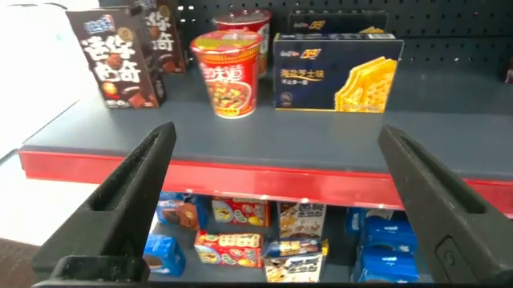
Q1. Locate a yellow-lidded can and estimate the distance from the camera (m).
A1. I can't find the yellow-lidded can in this picture.

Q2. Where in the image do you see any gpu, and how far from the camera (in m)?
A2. I can't tell, because I don't see any gpu.

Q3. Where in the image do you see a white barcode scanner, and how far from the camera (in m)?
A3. This photo doesn't show any white barcode scanner.

Q4. Find a navy box and give the pixel.
A4. (337, 76)

Q5. Where in the image do you see a cup noodle, and how far from the camera (in m)?
A5. (228, 72), 0.331 m

